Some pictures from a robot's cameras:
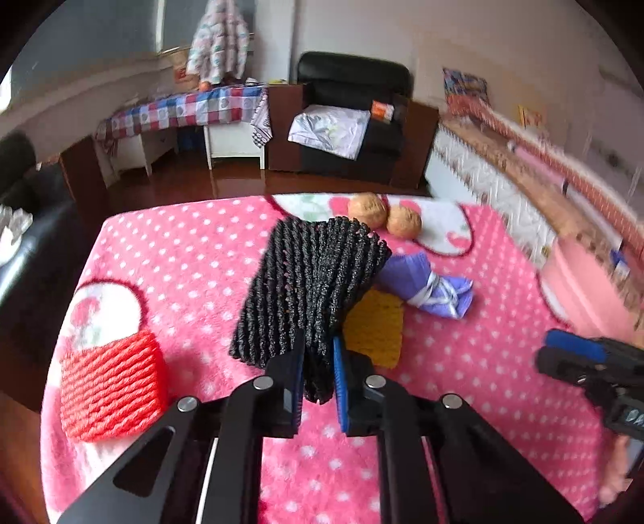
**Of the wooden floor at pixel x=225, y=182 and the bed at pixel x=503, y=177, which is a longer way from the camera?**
The wooden floor

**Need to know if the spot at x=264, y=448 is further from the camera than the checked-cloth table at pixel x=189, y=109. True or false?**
False

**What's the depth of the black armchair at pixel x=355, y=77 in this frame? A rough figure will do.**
Approx. 130cm

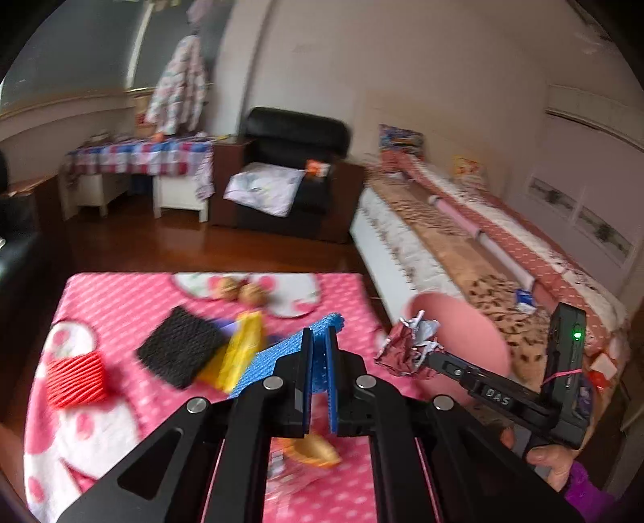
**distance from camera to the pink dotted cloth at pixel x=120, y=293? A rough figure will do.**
Approx. 29cm

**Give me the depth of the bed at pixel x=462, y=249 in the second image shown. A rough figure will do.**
Approx. 74cm

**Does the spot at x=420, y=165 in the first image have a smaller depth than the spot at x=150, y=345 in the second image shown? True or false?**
False

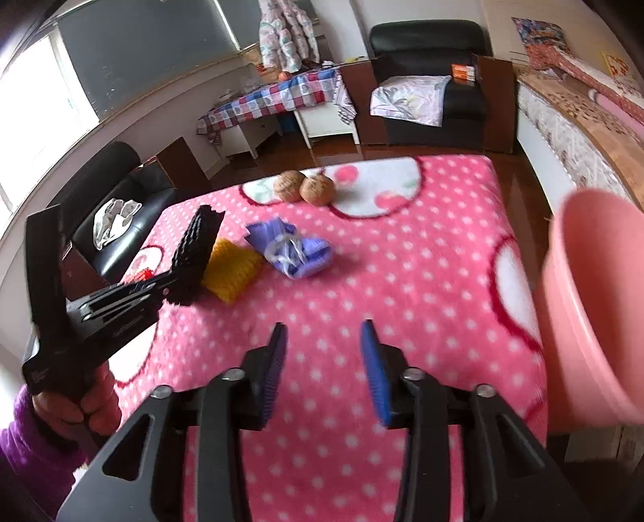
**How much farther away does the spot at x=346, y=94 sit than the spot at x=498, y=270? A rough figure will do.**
Approx. 98cm

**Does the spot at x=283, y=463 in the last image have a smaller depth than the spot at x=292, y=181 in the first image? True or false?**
True

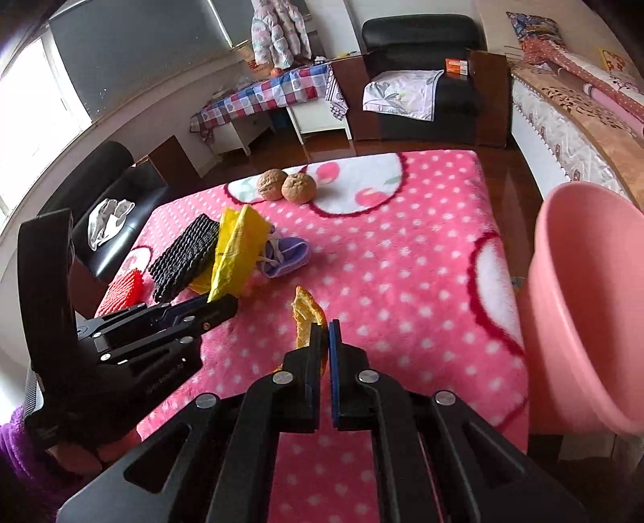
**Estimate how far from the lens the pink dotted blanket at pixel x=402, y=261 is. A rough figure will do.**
Approx. 18cm

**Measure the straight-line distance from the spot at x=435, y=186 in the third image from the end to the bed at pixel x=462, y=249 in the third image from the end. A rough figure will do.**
Approx. 60cm

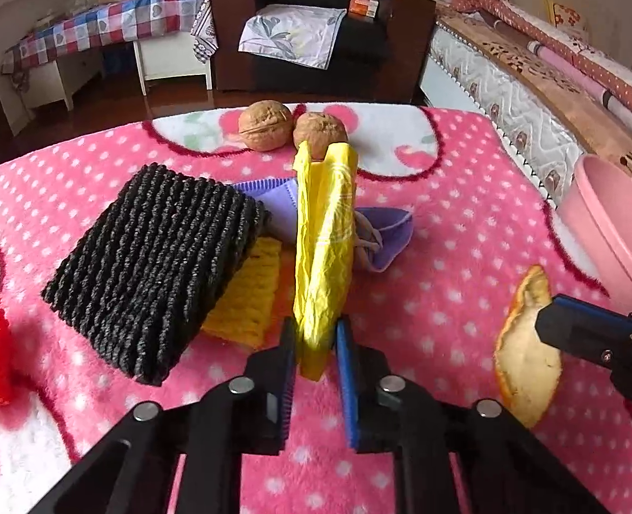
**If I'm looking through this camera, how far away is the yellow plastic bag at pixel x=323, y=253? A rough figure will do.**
Approx. 12cm

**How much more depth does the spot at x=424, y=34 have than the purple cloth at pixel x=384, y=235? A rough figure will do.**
Approx. 86cm

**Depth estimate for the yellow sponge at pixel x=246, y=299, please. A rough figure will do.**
Approx. 13cm

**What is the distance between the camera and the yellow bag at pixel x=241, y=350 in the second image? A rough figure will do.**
Approx. 25cm

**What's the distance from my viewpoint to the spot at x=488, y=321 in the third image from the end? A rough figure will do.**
Approx. 13cm

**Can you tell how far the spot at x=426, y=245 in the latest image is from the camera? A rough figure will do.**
Approx. 18cm

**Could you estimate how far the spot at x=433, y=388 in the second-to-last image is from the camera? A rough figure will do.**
Approx. 12cm

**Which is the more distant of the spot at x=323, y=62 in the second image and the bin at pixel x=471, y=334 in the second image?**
The spot at x=323, y=62 in the second image

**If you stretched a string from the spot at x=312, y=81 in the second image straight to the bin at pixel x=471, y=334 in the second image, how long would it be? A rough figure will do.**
Approx. 207cm

